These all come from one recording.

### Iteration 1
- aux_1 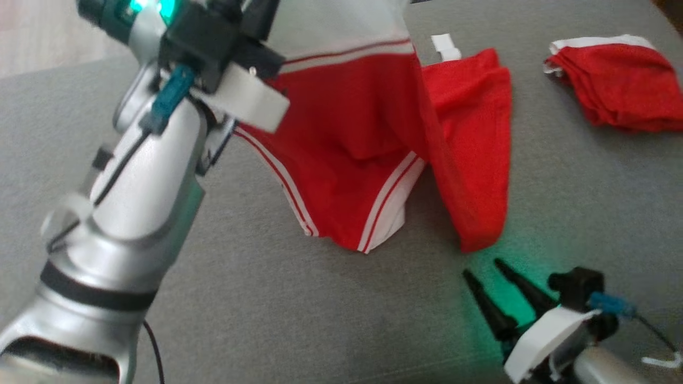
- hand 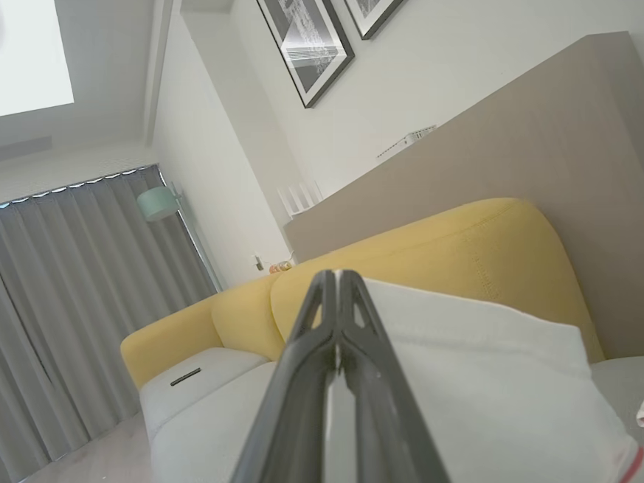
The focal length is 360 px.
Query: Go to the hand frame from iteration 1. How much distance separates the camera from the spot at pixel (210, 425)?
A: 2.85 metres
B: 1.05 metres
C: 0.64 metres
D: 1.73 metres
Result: B
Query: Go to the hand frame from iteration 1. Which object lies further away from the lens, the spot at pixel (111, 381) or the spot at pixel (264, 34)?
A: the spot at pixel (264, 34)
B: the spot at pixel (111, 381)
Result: B

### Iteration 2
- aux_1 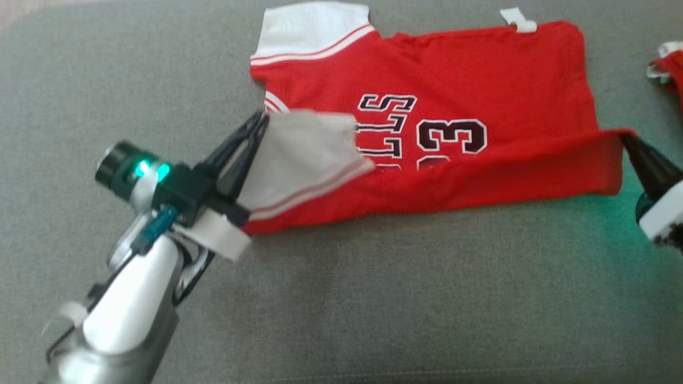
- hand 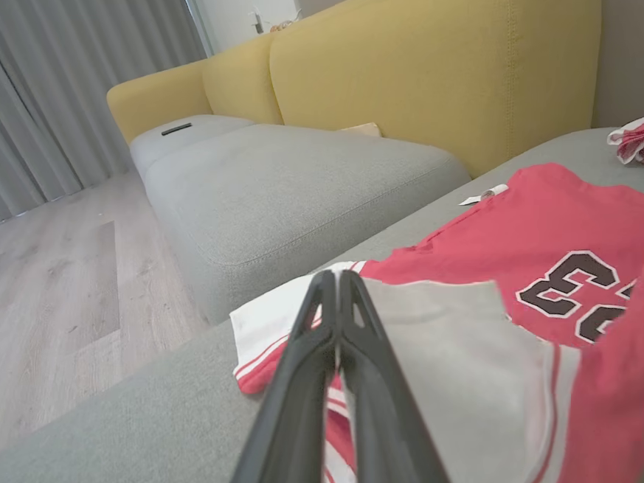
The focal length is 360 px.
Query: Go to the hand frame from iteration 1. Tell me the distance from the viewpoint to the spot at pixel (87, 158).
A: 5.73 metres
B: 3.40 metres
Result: B
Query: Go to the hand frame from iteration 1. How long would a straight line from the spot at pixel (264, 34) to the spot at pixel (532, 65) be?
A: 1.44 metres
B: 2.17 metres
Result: A
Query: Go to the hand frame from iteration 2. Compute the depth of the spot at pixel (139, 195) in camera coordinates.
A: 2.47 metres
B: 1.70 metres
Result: A
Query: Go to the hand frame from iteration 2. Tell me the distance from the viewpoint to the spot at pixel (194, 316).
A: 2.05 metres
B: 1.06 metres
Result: B
